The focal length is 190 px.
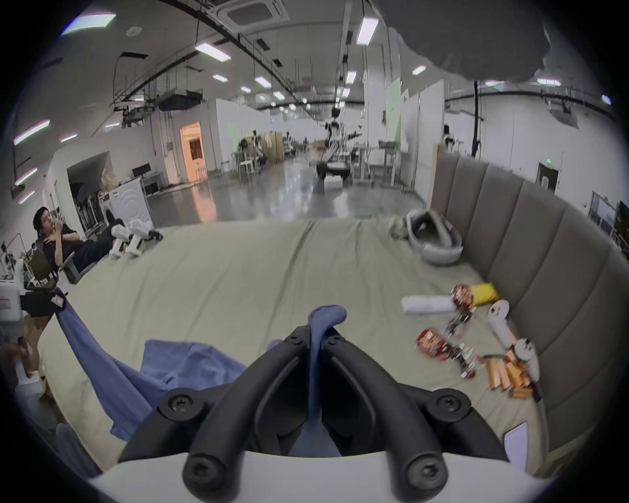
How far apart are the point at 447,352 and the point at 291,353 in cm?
40.1

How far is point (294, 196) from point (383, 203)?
1438mm

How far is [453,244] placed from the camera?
52.9 centimetres

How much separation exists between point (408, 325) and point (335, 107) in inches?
165.18

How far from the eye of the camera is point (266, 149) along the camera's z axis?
596.3cm

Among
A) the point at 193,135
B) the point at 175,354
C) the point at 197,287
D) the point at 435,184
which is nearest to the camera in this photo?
the point at 175,354

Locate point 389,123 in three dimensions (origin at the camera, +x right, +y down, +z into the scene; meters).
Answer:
(1.563, -2.674, 3.074)

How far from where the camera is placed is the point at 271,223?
865mm

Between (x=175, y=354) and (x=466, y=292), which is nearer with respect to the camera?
(x=175, y=354)

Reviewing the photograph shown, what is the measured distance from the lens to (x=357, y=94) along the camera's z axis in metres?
5.041

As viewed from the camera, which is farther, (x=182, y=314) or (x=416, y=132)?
(x=416, y=132)

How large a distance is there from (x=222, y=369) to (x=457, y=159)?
98.7cm

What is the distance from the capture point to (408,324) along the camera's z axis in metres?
0.379

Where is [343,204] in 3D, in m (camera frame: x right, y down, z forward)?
(0.411, -0.659, 2.530)

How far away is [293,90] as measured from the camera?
5.285m

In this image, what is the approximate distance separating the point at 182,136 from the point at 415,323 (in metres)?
8.440

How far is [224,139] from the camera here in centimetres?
552.9

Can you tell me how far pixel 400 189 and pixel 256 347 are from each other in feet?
11.768

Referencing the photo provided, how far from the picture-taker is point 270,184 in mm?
3872

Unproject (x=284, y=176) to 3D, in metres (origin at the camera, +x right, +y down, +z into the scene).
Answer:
(-0.772, -1.938, 4.491)

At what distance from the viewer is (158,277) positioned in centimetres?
54.4

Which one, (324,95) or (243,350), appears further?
(324,95)

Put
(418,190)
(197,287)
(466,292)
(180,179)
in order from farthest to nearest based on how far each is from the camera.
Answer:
1. (180,179)
2. (418,190)
3. (197,287)
4. (466,292)
